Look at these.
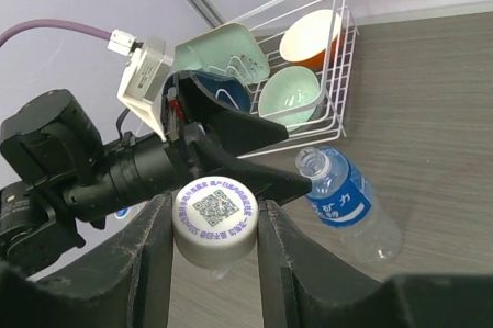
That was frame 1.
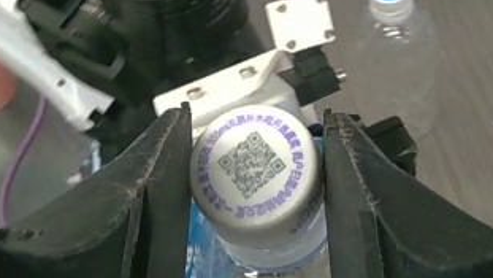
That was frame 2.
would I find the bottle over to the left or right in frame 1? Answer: right
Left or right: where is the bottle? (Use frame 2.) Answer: right
